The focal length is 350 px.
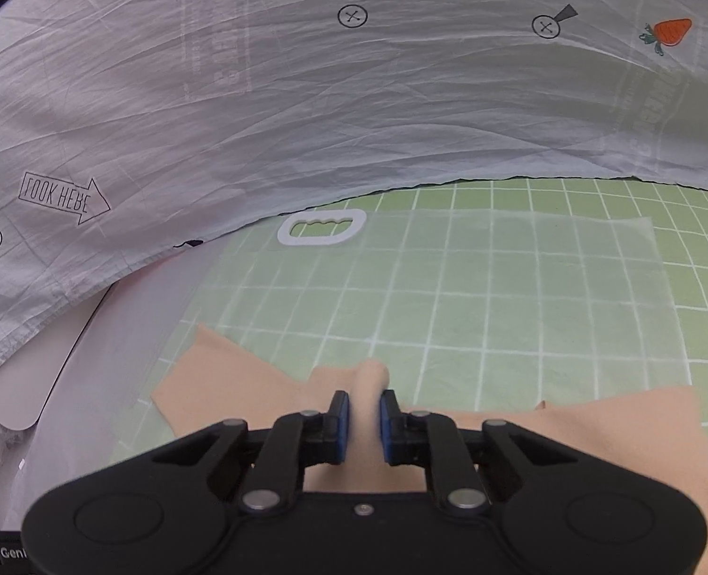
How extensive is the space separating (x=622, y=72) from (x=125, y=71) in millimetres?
548

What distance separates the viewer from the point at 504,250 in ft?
0.88

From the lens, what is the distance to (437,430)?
85 millimetres

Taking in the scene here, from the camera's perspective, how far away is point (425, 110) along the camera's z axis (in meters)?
0.34

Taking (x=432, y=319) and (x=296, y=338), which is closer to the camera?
(x=432, y=319)

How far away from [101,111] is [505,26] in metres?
0.46

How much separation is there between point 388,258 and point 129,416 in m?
0.29

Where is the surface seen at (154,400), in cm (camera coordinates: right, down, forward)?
(-18.3, 9.9, 27.1)

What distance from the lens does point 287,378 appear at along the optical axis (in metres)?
0.25

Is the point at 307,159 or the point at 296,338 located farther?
the point at 307,159

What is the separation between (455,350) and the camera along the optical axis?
0.22m

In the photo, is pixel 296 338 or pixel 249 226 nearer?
pixel 296 338

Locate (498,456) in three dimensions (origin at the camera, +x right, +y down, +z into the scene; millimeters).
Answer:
(34, 40, 71)

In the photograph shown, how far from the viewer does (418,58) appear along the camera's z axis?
299 mm

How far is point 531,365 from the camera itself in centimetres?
19.9

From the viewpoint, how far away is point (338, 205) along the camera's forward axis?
0.39 m

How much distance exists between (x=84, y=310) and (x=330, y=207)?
401mm

